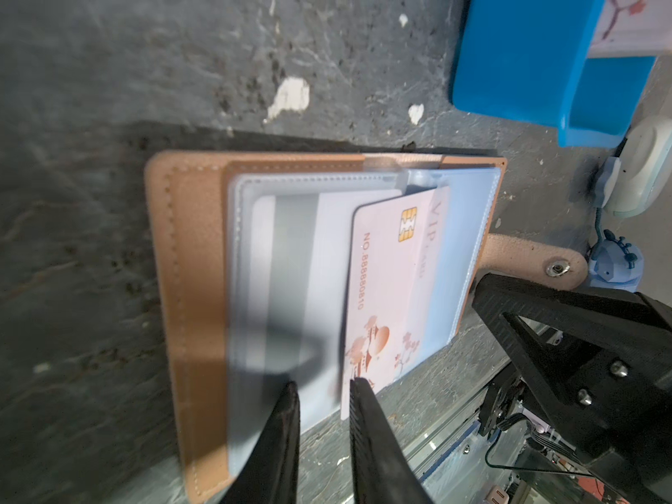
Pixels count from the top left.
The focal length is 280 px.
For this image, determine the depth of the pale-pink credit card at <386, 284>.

113 millimetres.

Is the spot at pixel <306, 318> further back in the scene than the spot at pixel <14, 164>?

Yes.

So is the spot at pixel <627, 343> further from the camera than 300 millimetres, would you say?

No.

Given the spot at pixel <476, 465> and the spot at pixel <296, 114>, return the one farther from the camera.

The spot at pixel <476, 465>.

